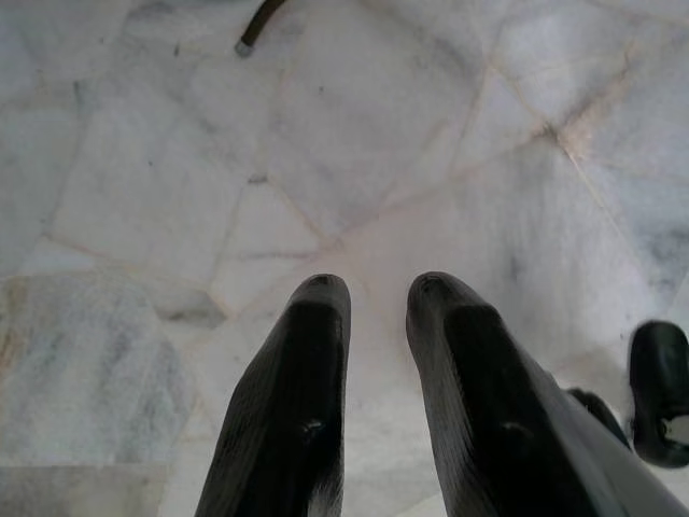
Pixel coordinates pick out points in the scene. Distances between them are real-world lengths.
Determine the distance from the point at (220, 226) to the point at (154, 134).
23.5 centimetres.

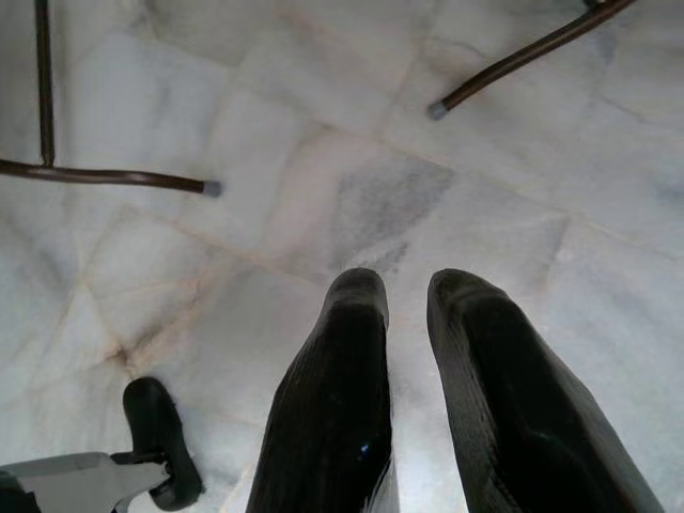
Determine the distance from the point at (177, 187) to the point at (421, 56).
45.8 centimetres.

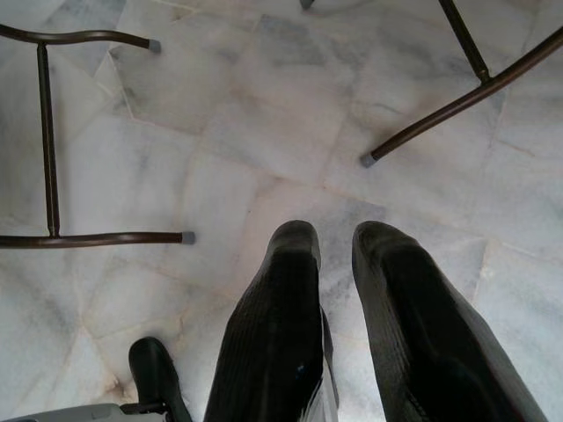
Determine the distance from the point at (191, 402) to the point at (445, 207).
58.7 centimetres.

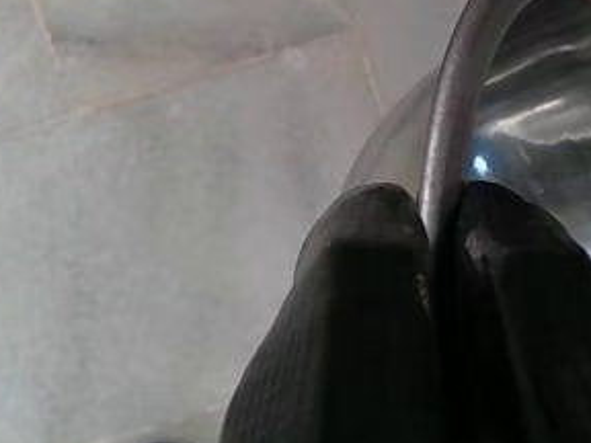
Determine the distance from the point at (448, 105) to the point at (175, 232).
59.5 centimetres.

